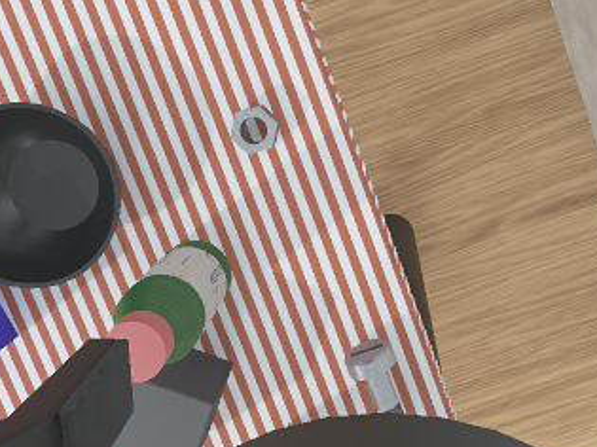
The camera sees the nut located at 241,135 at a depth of 394 mm.
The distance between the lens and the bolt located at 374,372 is 402 mm.
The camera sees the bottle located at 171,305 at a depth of 346 mm.
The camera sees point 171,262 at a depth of 385 mm.
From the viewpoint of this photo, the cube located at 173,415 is 399 mm away.
